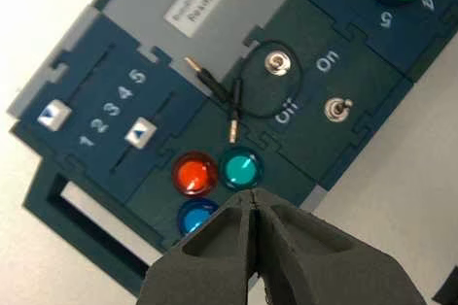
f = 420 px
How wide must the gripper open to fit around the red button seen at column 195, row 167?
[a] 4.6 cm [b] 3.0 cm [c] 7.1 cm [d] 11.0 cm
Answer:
[b] 3.0 cm
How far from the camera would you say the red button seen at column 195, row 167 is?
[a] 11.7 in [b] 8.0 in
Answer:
[a] 11.7 in
